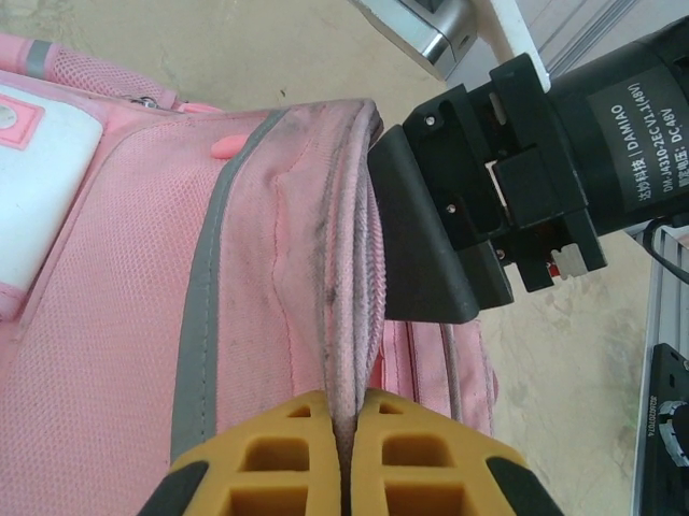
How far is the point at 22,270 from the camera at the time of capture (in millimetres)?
178

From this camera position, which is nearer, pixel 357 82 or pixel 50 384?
pixel 50 384

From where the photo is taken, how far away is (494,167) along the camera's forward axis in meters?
0.115

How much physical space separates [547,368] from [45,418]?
1.208 ft

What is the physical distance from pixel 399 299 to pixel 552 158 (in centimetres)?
5.7

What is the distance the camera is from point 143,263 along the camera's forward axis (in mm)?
177

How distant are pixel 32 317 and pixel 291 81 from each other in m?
0.332

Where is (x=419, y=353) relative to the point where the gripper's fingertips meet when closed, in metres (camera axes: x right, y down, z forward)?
(0.036, 0.011, 0.111)

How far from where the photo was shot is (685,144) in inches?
4.18

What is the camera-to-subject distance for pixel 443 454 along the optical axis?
2.69 inches

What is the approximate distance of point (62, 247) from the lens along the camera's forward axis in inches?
7.26

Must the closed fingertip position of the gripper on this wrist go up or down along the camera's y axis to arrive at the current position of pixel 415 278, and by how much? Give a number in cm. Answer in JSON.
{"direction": "up", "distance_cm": 2.8}

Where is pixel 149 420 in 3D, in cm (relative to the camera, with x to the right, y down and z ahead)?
(-7.4, 6.3, 16.2)

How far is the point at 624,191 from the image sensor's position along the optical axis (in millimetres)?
112

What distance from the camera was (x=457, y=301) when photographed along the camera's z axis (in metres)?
0.118

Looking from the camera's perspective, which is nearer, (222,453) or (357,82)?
(222,453)

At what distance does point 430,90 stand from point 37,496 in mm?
521

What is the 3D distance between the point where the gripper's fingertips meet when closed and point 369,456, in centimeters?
2.9

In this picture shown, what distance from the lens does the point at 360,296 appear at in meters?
0.085

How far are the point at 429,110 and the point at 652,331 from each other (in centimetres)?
49.0

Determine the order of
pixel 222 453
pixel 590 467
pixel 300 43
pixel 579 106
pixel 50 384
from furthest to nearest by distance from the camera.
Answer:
pixel 300 43 > pixel 590 467 > pixel 50 384 > pixel 579 106 > pixel 222 453

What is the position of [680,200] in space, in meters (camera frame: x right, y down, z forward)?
(0.092, -0.016, 0.112)

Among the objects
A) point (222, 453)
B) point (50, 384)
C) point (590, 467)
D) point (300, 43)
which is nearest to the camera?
point (222, 453)

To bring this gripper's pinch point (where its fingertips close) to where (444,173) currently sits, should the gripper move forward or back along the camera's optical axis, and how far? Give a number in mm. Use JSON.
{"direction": "forward", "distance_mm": 28}

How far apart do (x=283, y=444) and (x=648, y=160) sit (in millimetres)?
113

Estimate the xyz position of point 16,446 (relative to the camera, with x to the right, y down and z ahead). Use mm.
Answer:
(-119, 69, 153)

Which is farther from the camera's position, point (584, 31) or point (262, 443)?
point (584, 31)
